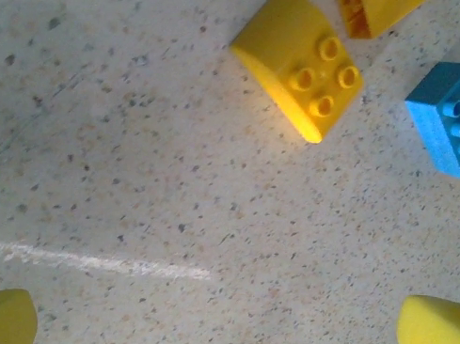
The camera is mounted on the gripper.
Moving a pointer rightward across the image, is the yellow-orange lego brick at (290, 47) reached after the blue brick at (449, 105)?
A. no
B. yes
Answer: A
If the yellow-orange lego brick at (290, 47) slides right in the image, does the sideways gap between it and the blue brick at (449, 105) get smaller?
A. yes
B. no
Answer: A
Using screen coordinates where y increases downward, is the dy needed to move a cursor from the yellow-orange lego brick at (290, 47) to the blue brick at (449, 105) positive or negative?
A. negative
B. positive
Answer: B
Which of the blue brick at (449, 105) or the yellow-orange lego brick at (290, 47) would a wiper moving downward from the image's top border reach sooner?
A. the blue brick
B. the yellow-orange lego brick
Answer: B
